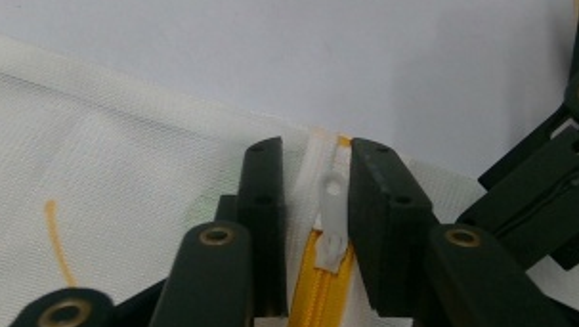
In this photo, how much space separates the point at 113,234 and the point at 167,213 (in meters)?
0.01

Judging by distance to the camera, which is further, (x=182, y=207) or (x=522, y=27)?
(x=522, y=27)

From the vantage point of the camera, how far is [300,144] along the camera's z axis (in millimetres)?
119

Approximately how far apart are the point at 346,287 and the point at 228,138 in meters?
0.05

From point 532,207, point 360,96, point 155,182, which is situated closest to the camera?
point 532,207

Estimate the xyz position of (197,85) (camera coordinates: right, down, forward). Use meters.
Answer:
(-0.028, -0.023, 0.126)

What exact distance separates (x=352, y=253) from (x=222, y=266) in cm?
4.9

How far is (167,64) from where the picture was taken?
127 millimetres

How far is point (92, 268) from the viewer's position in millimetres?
96

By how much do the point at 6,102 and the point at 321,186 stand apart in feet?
0.29

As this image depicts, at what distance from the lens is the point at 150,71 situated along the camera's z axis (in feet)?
0.41

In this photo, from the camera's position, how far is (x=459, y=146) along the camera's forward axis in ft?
0.43

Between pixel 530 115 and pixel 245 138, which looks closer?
pixel 245 138

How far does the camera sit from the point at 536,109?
0.465 feet

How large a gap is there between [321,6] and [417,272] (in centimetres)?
10.5

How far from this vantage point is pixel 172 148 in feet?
0.37

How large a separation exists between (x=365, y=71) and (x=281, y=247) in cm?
7.9

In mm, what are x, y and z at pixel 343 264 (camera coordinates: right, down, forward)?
(13, 26, 103)

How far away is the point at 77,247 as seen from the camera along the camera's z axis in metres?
0.10

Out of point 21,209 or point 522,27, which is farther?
point 522,27

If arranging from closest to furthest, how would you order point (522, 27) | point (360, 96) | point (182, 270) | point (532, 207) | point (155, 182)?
point (182, 270) < point (532, 207) < point (155, 182) < point (360, 96) < point (522, 27)

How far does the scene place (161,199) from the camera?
10.7 cm

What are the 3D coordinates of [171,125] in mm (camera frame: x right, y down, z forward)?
(-33, -11, 117)
